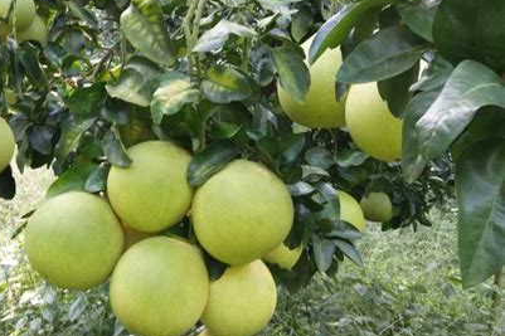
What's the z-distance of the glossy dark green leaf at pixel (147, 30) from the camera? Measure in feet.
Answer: It's 4.4 ft away.
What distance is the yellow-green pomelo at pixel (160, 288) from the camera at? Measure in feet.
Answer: Maybe 3.9 ft.
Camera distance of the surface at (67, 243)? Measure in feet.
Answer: It's roughly 4.1 ft from the lens.
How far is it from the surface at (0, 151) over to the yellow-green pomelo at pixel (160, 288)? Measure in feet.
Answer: Approximately 1.7 ft.
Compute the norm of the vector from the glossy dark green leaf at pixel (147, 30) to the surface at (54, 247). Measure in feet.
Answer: roughly 1.1 ft
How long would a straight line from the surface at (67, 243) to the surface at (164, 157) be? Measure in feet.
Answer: About 0.6 ft.
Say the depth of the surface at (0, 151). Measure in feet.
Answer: Around 5.3 ft.
